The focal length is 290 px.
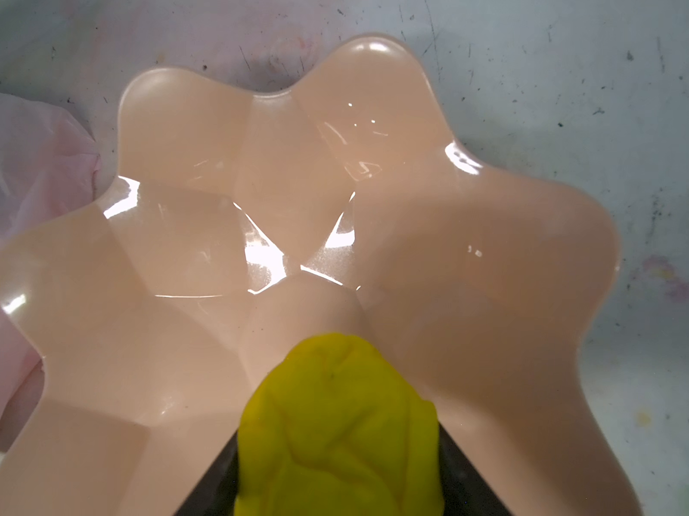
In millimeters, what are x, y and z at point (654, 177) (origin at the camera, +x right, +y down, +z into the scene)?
(167, -41, 165)

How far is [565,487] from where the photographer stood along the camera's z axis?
0.10 metres

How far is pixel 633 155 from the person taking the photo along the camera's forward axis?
0.17 meters

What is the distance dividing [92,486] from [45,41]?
0.902 ft

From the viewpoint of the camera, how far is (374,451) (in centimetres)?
7.2

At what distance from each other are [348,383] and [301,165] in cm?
10.2

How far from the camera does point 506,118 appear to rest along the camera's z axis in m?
0.17

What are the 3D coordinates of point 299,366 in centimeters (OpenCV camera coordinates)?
(-1.3, 3.0, 8.3)

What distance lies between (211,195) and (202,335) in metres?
0.08

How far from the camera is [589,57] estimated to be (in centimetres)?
17.3

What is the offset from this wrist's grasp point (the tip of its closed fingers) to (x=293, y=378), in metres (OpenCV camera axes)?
(-0.010, -0.022, -0.011)

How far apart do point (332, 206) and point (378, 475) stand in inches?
4.55

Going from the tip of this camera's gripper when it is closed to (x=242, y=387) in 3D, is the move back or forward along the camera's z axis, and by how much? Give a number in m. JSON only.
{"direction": "forward", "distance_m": 0.075}

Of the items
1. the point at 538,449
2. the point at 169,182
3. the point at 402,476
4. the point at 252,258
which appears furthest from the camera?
the point at 252,258

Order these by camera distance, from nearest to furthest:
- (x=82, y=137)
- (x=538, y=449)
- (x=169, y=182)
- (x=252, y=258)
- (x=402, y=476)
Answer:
(x=402, y=476)
(x=538, y=449)
(x=169, y=182)
(x=252, y=258)
(x=82, y=137)

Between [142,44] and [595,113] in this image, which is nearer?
[595,113]

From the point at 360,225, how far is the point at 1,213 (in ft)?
0.64

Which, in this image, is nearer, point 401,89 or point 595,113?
point 401,89

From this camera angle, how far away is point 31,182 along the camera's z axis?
0.538 ft

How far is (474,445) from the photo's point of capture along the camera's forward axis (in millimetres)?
119

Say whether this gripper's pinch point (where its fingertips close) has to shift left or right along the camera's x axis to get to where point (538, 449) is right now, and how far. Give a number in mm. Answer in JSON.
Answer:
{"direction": "right", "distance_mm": 77}

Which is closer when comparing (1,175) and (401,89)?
(401,89)

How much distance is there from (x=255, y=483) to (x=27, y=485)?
12.7 centimetres

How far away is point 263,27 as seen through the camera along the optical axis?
0.19 meters

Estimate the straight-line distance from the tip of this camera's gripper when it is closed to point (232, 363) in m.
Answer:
0.10

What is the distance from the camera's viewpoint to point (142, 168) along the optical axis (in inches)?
5.23

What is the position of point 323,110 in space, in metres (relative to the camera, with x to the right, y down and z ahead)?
(-0.010, -0.060, 0.130)
